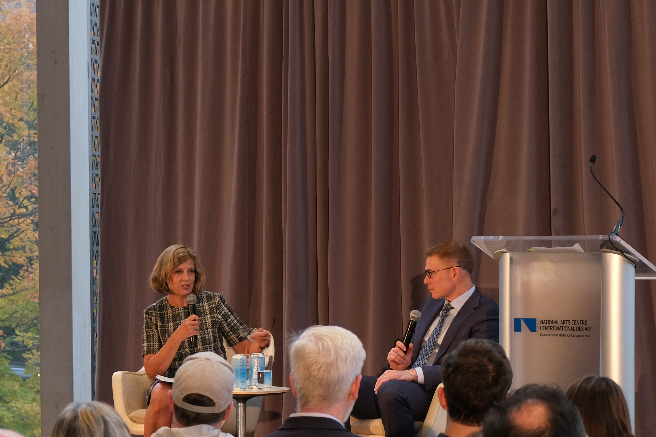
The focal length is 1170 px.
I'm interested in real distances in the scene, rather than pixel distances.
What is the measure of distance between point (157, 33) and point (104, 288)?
164 centimetres

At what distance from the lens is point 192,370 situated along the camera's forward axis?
3.94m

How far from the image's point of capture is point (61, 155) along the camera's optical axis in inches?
287

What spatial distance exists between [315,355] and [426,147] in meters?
3.15

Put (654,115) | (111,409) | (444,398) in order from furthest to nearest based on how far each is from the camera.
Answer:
(654,115)
(444,398)
(111,409)

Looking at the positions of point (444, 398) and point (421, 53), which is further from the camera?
point (421, 53)

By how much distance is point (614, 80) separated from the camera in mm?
6247

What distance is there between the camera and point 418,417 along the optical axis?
231 inches

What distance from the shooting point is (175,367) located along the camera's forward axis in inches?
246

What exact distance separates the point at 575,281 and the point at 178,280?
2.17 meters

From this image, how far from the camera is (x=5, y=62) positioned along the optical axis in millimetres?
7380

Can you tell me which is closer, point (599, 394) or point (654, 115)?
point (599, 394)

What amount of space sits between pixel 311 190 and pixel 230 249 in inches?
23.9

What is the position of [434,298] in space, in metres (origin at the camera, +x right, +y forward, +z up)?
(0.56, 6.27, -0.42)

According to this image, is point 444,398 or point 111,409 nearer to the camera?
point 111,409

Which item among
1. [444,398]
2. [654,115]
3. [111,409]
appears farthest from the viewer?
[654,115]

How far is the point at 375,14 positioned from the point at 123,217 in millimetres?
2024

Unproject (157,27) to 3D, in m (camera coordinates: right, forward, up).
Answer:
(-1.06, 7.29, 1.19)

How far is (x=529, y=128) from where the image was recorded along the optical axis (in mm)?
6412

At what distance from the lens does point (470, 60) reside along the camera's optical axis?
654 cm

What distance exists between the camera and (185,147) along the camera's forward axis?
23.8ft

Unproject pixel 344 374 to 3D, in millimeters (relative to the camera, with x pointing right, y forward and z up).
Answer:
(51, 3659, -486)

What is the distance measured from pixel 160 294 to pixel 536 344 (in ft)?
8.80
